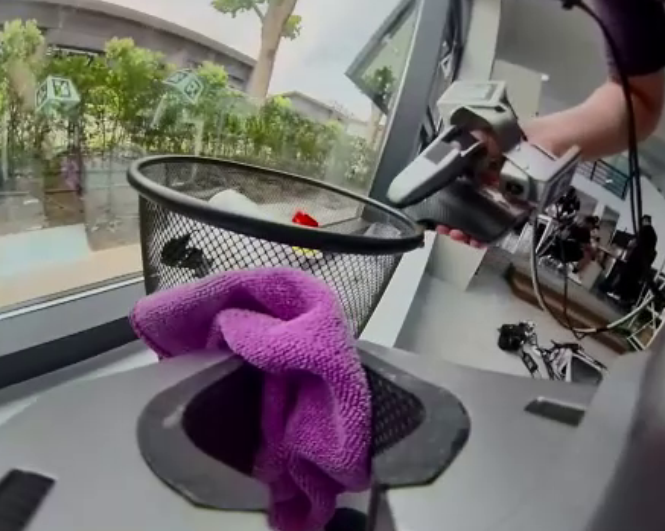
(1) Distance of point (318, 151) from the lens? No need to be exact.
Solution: 24 inches
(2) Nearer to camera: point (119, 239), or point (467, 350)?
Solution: Point (119, 239)
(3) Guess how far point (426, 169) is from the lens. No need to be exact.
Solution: 8 inches
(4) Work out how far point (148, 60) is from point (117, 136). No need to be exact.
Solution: 5 inches
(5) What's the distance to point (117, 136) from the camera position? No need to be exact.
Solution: 9 inches
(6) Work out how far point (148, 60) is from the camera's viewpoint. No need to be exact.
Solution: 8 inches
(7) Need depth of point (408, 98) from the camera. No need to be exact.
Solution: 29 inches
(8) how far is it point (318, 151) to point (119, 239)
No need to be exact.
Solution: 22 inches
